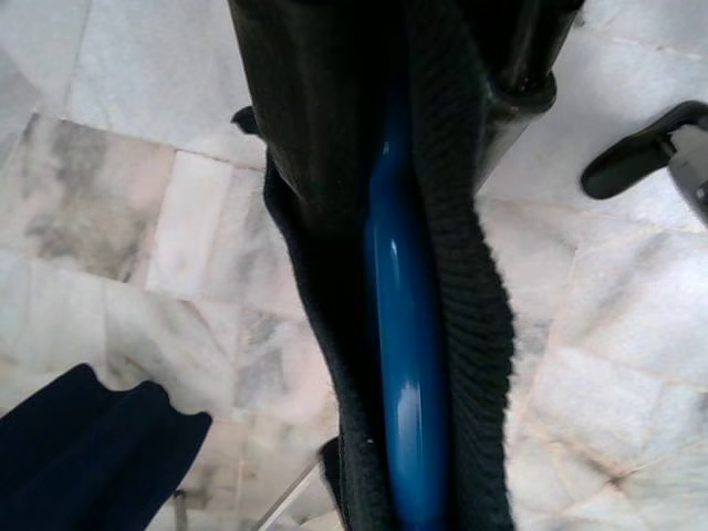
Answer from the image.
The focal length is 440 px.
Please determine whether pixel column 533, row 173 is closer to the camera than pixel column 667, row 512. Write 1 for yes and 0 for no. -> 1
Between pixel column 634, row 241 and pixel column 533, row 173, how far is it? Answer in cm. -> 19.5
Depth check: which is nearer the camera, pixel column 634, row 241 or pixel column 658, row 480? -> pixel column 634, row 241
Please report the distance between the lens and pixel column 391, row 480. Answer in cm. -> 7.0
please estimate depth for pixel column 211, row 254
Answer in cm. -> 84.6
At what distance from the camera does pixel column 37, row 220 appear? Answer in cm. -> 88.5
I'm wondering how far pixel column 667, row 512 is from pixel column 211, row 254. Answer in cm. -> 103.0
